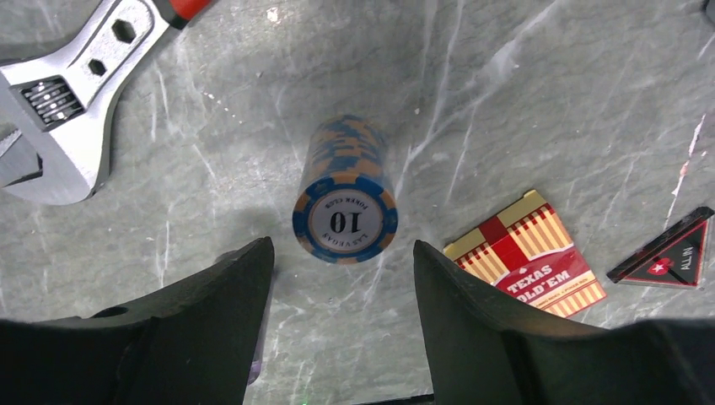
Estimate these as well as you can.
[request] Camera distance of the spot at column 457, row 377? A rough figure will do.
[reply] 0.08m
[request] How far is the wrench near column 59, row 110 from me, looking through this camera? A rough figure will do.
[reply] 0.16m
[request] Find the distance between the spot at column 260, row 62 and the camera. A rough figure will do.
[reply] 0.17m
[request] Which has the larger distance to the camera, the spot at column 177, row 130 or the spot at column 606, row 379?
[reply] the spot at column 177, row 130
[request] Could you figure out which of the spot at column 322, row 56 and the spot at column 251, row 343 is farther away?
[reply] the spot at column 322, row 56
